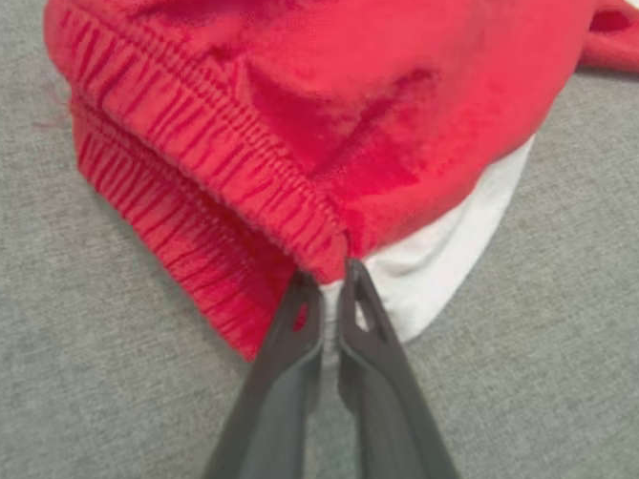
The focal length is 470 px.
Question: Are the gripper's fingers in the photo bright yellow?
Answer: No, they are dark grey.

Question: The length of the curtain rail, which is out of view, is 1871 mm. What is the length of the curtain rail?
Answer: The curtain rail is 1871 mm long.

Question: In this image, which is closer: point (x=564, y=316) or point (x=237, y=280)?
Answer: point (x=237, y=280)

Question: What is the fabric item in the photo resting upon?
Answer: A flat grey surface.

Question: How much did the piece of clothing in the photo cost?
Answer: The photo cannot show its price.

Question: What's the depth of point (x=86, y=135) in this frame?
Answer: 4.6 inches

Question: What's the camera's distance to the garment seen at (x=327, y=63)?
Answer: 4.3 inches

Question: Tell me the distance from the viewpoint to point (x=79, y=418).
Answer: 3.8 inches

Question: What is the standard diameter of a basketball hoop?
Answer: A standard basketball hoop has an inner diameter of 18 inches, or about 46 centimetres.

